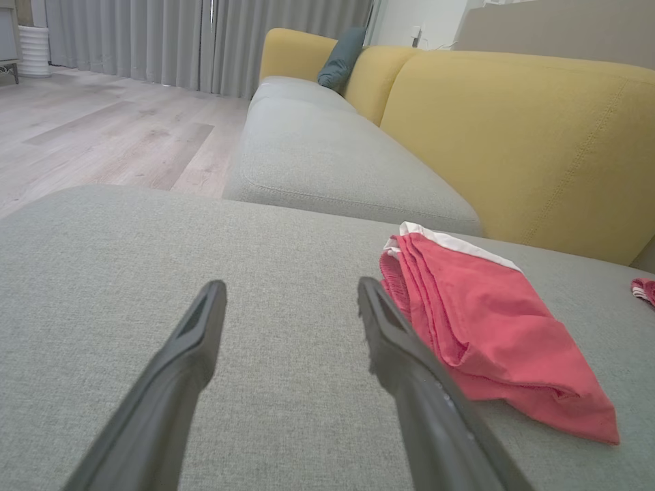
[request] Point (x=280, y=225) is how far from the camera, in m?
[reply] Roughly 0.422 m from the viewpoint.
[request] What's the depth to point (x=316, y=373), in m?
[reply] Approximately 0.234 m.
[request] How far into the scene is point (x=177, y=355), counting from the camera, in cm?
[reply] Roughly 7.1 cm from the viewpoint.
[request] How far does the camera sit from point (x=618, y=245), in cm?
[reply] 74.3 cm or so.
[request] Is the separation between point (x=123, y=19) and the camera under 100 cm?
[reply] no
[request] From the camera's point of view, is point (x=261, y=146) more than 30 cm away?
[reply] yes
